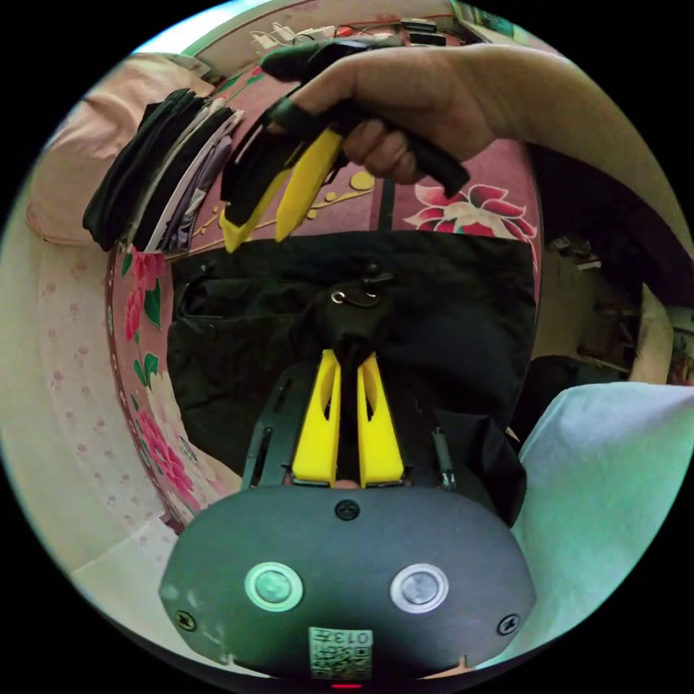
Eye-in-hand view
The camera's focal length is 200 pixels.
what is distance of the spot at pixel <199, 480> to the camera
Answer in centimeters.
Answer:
Around 59.3 cm
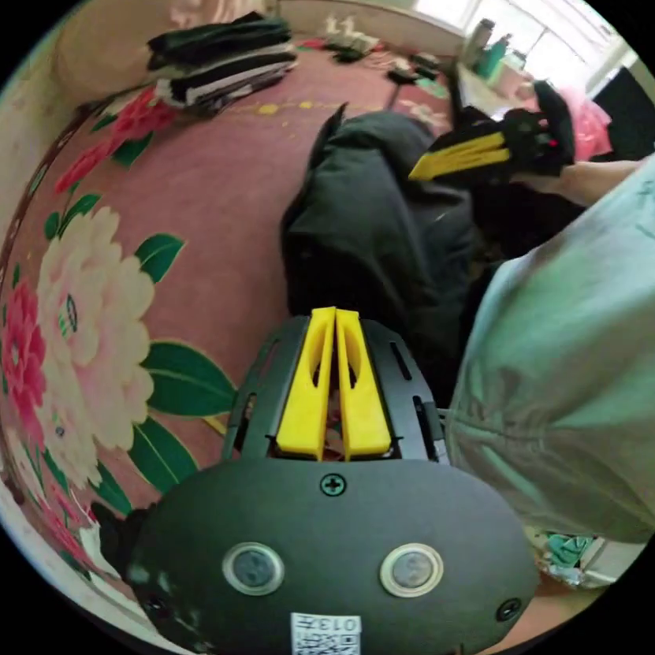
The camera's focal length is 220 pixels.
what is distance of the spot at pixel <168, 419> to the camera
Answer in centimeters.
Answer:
Around 29.8 cm
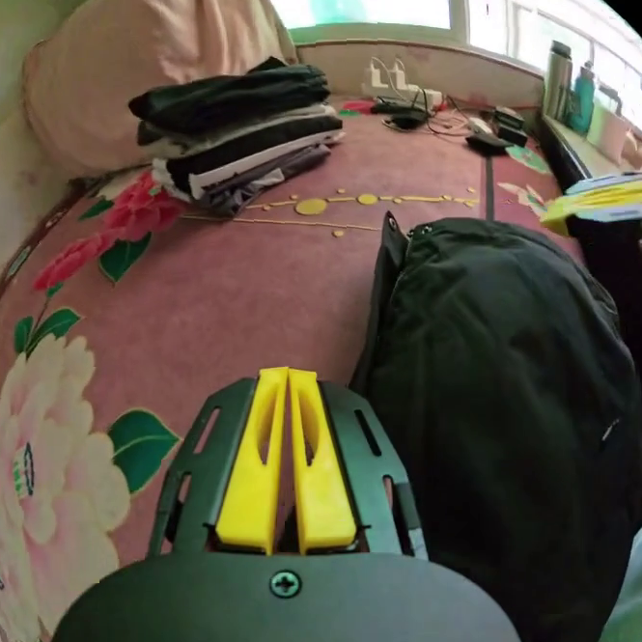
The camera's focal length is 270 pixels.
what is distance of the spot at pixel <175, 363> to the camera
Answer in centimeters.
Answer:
Around 33.3 cm
